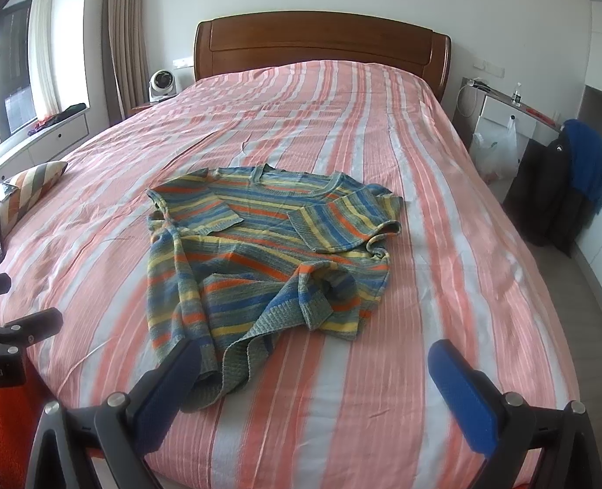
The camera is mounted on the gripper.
Is the point at (299,117) at less than 1 foot from the camera?

No

Estimate the camera's range to the bed at (396,269). I need it in feet. Roughly is fine.

1 foot

Estimate the camera's range to the point at (110,95). I need it in feet. Roughly is fine.

5 feet

Depth to the wooden headboard at (322,46), please. I need it in feet. Roughly is fine.

5 feet

If I'm looking through this camera, how far away is the point at (447,82) in feet? Roughly is fine.

5 feet

What's the distance to the point at (435,61) from the camera position in feet? Roughly is fine.

4 feet

Depth reading at the point at (169,99) in feet? Roughly is fine.

4 feet

Please tell me whether the point at (219,469) or the point at (200,424) is farther from the camera.

The point at (200,424)

